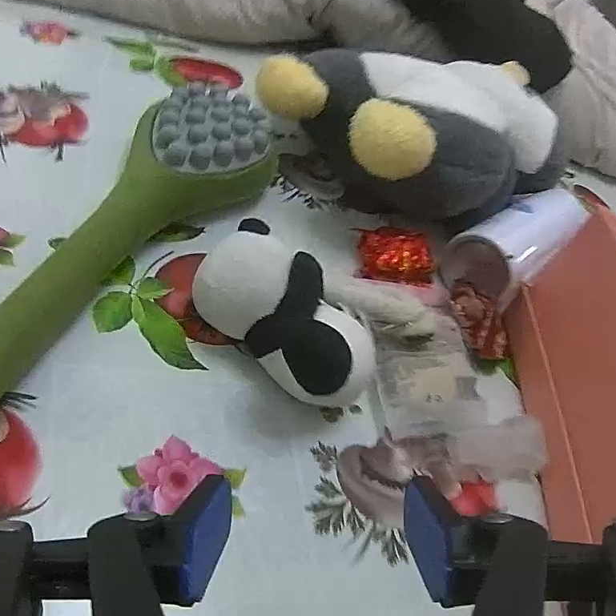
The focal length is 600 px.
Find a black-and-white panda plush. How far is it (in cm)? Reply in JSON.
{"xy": [260, 289], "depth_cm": 30.0}
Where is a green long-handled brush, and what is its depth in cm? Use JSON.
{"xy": [198, 155], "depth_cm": 34.9}
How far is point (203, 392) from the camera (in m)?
0.305
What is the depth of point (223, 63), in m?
0.515
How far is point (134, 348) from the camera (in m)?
0.304
